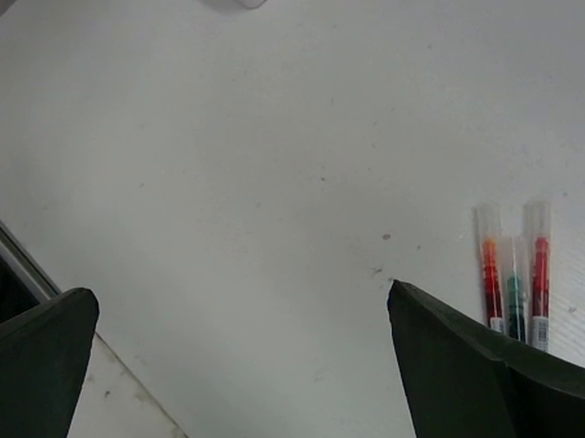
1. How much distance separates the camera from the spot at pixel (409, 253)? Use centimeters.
37.9 cm
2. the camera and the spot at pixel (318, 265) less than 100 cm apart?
Yes
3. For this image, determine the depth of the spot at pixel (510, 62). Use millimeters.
419 mm
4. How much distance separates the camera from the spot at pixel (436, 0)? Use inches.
18.0 in
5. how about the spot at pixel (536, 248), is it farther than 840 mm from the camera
No
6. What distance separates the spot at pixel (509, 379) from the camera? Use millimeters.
81 mm
